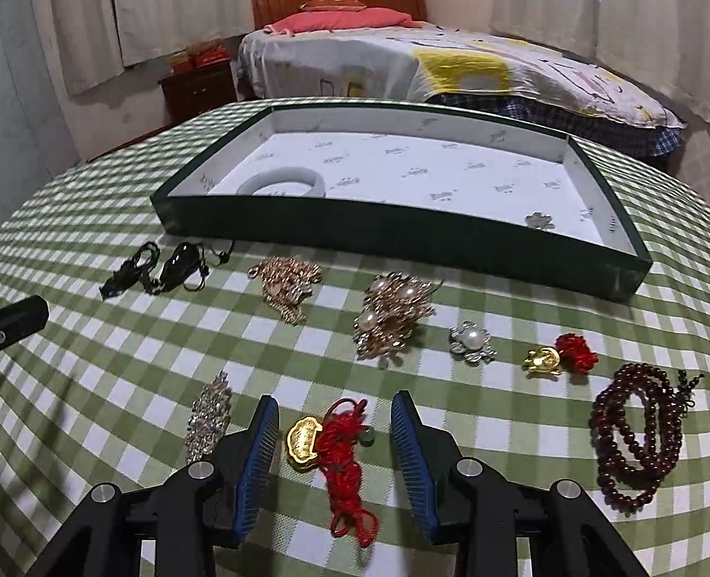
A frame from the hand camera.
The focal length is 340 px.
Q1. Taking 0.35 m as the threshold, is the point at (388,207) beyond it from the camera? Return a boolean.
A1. false

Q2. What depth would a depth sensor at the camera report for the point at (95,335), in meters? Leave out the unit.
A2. 0.165

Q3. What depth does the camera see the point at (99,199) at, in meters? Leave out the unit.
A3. 0.310

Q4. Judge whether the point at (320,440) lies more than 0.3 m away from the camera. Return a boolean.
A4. false

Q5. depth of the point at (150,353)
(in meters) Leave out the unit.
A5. 0.155

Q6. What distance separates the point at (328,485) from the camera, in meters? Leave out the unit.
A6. 0.109

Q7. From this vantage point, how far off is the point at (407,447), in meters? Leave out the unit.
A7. 0.092

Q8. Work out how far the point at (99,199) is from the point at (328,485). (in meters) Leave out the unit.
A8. 0.396

